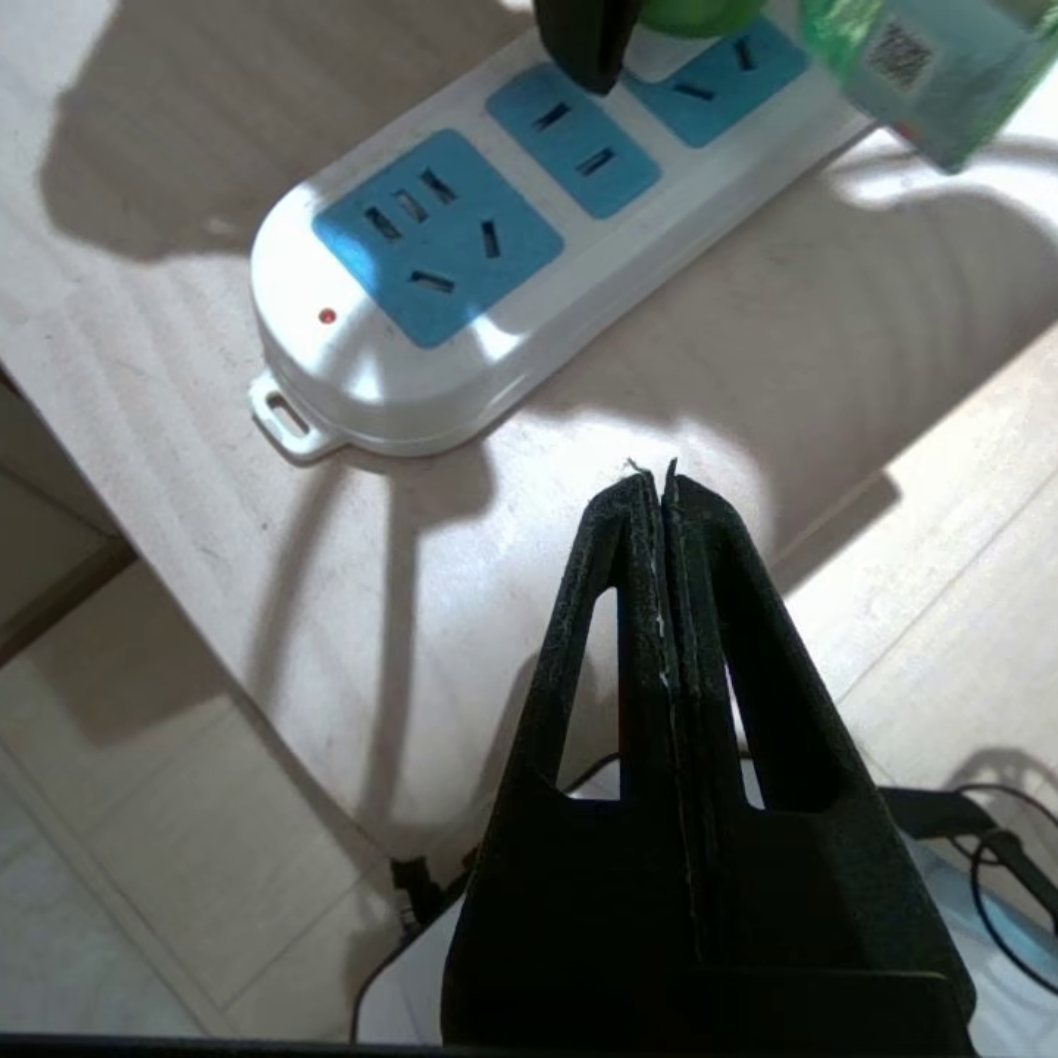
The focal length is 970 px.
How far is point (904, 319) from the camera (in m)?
0.215
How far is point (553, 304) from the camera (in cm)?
18.0
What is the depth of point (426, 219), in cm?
17.9
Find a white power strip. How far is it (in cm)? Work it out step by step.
Pixel: (359, 387)
Opposite edges: (428, 100), (605, 325)
Size in the image = √((605 − 428)² + (325 − 100)²) = 286 px
Actual size ≈ 5.4 cm
Depth = focal length × actual size ÷ size in the image = 970 × 5.4 ÷ 286 = 18.3 cm
